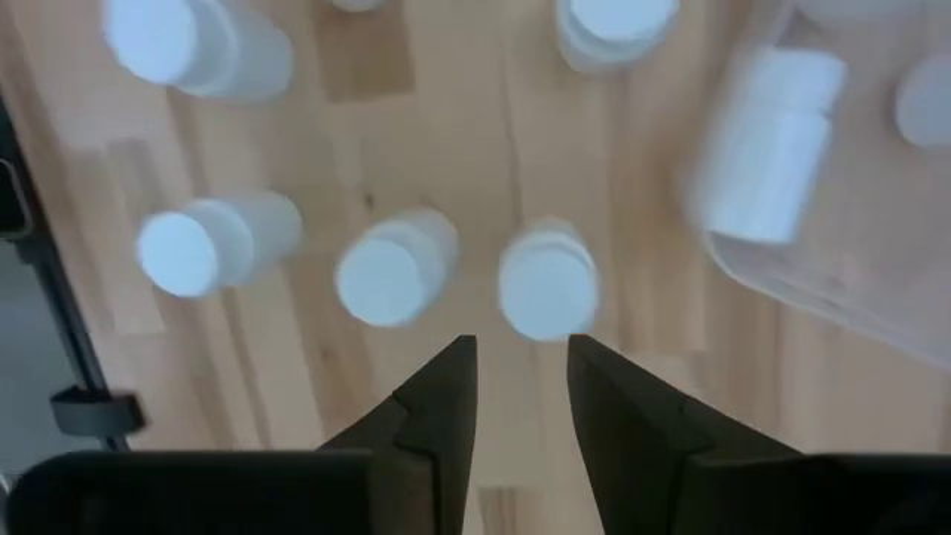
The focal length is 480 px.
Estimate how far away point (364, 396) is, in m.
0.282
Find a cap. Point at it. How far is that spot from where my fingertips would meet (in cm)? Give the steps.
Where the fingertips would meet: pixel (525, 353), depth ≈ 10.9 cm
Cap: pixel (550, 294), depth ≈ 17.6 cm
Forward = object depth - fingertip depth = 17.6 - 10.9 = 6.7 cm
Right of the fingertips ≈ 1.6 cm
Down from the fingertips ≈ -1.0 cm
Straight-line distance = √(forward² + right² + down²) = √(6.7² + 1.6² + (-1.0)²) = 7.0 cm
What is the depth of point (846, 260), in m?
0.225
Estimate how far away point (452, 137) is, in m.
0.236
